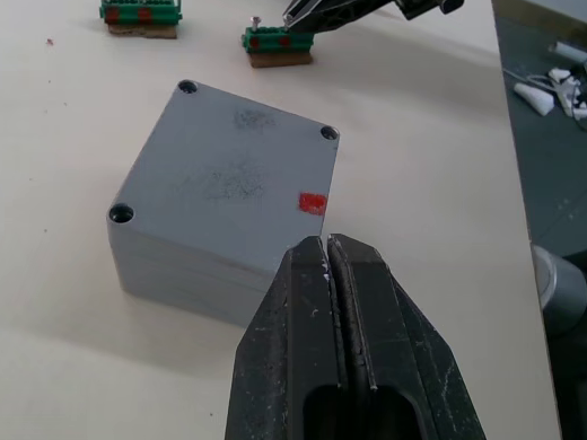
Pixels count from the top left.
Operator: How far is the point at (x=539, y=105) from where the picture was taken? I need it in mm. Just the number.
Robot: 1355
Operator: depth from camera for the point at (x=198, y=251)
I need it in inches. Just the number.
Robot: 5.4
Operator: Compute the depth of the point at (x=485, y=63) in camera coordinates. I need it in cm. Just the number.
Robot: 33.7
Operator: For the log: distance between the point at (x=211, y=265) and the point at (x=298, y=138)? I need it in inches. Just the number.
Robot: 2.5
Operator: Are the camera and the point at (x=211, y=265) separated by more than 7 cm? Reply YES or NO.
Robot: YES
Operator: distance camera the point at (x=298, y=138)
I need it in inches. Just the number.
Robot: 6.8
